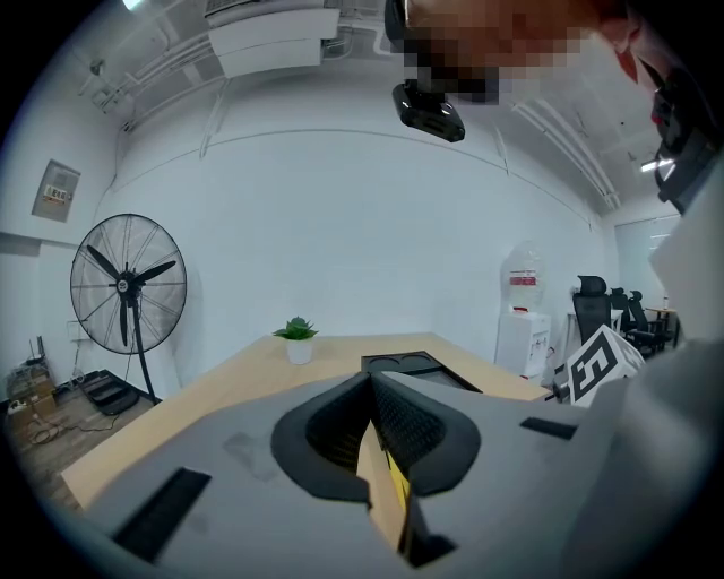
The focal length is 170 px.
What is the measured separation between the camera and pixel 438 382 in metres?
0.323

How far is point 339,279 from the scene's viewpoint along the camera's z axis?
0.921 meters

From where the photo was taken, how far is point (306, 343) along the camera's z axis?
54.4 cm

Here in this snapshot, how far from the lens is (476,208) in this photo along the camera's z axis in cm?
104.6

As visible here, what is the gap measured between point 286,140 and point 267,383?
1.358 m

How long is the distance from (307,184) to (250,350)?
3.048 ft

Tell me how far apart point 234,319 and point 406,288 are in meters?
1.019

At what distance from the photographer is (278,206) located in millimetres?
871

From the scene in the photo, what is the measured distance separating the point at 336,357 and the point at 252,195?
3.382 feet

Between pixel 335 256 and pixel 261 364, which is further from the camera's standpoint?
pixel 335 256

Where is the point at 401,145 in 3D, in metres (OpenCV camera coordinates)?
(0.250, -0.998, 0.970)

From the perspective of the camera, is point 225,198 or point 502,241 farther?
point 502,241

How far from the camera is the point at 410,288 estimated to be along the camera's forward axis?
975mm

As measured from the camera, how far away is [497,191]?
108.0 cm

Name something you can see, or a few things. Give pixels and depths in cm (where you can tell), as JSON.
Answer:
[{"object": "small potted plant", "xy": [298, 340], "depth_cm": 52.6}, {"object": "standing fan", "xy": [125, 304]}]

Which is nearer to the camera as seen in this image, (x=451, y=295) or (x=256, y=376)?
(x=256, y=376)

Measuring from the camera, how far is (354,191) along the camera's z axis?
36.55 inches

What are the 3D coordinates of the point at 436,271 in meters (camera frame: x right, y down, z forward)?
(0.434, -0.102, 0.997)
